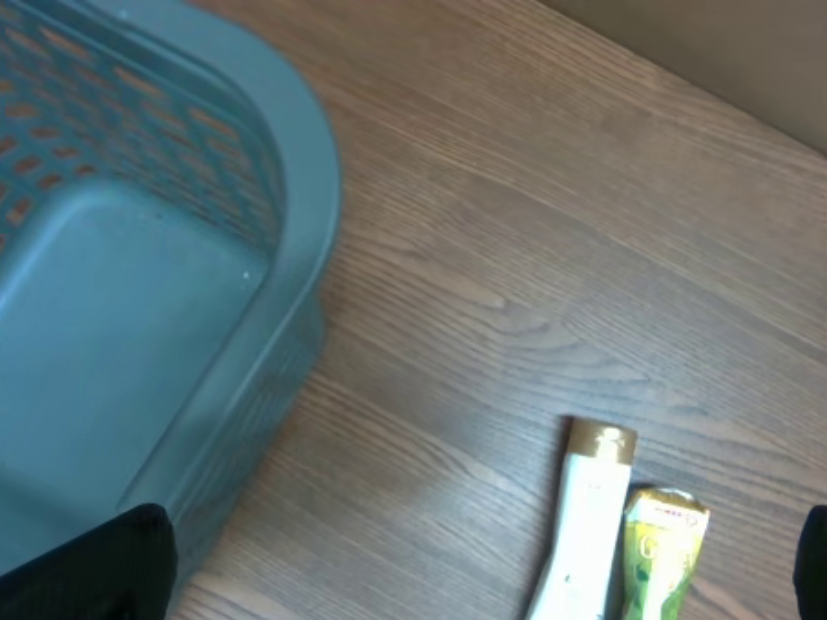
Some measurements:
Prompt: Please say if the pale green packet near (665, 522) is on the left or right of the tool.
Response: Right, judging by the image.

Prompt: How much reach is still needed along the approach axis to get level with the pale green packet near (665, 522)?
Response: It's 24.6 cm.

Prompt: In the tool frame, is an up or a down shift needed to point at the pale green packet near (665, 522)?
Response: You'd move down.

